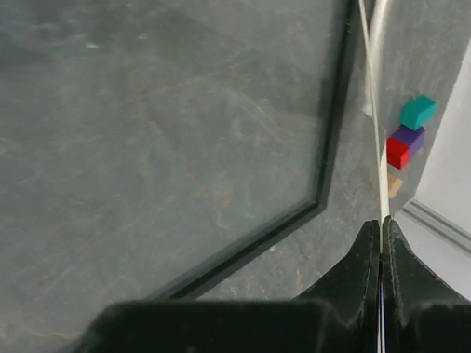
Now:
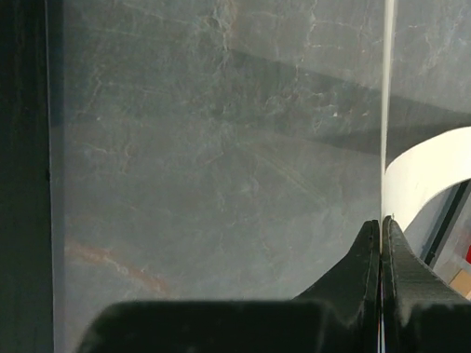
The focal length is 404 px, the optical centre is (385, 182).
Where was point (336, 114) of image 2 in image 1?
[92, 45]
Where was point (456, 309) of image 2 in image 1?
on the gripper
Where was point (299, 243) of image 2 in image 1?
[127, 190]
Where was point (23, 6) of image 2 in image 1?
out of view
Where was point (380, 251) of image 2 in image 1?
on the gripper
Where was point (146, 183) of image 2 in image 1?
out of view
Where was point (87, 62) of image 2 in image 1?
out of view
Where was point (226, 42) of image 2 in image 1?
out of view
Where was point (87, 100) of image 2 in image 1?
out of view
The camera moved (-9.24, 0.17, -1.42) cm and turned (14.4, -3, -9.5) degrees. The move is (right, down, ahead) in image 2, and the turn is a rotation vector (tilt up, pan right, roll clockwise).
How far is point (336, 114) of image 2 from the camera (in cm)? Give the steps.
In image 1: (92, 45)
Lens distortion: small
Corrected for the turn = (92, 45) rotated by (-14.4, 3, 9.5) degrees = (156, 114)
Parallax in x = 156 - 336 = -180 px
Pixels from centre = 156 - 385 = -229 px
Depth = (focal length * move right - pixels from centre * move ahead) / parallax = (404 * (-9.24) - (-229) * (-1.42)) / (-180) = (-3732.96 - 325.18) / (-180) = -4058.14 / (-180) = 22.5 cm
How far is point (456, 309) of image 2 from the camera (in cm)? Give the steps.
In image 1: it moves with the camera, so can't triangulate
Estimated depth: about 3.3 cm
